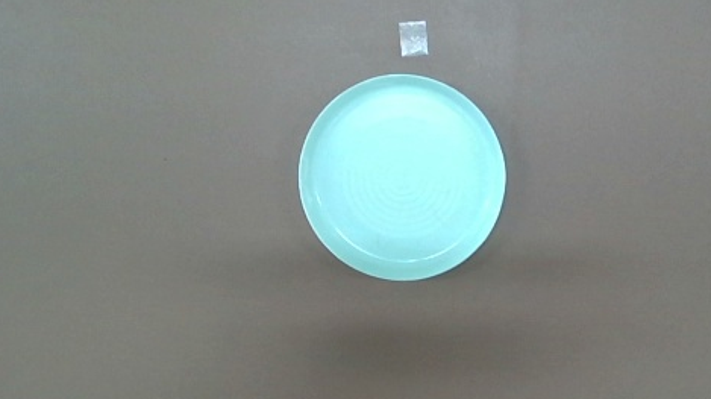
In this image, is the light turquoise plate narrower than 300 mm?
Yes
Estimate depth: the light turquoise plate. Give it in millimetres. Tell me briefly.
Looks like 538 mm.
